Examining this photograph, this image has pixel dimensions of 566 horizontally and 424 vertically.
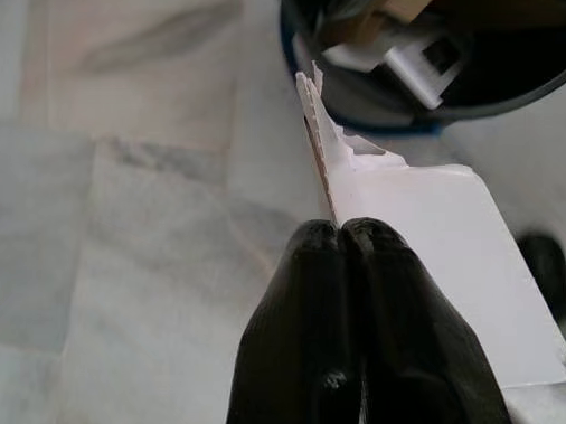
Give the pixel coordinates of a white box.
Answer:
(408,52)

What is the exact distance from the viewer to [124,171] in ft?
2.18

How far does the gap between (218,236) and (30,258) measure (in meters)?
0.27

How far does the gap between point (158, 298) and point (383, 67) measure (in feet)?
1.49

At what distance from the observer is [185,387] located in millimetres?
653

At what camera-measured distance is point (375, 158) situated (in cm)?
17.8

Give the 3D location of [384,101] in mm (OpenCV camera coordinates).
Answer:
(86, -94, 381)

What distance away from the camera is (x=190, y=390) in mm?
653

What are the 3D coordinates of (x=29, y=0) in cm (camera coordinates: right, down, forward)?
(-36.9, -30.9, 67.8)

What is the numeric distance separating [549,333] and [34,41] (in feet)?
2.47

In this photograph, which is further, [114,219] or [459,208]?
[114,219]

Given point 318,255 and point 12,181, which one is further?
point 12,181

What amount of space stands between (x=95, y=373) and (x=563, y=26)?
706 millimetres

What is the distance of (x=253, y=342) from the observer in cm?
6.7

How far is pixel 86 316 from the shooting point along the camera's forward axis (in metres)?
0.66

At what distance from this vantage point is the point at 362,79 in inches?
15.15

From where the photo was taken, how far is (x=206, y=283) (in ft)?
2.14
